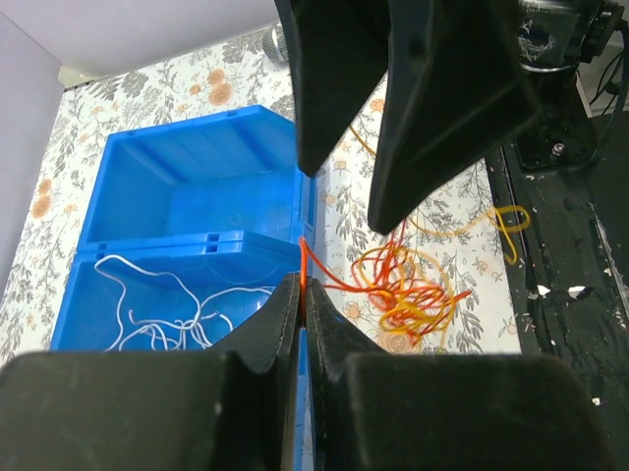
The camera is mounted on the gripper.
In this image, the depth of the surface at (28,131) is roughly 68.0 centimetres.
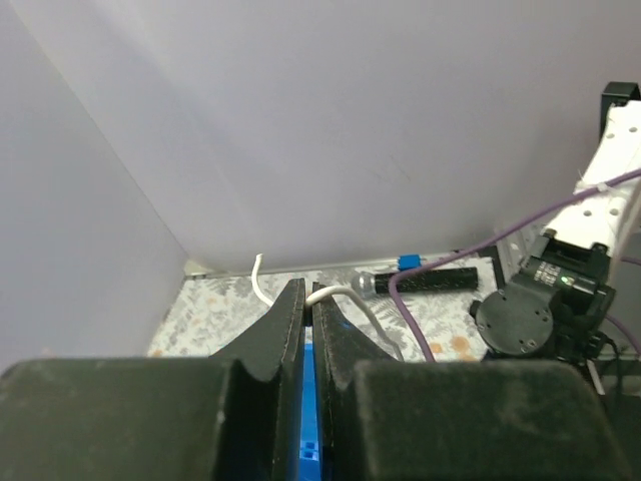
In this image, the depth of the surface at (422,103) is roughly 60.7 centimetres.
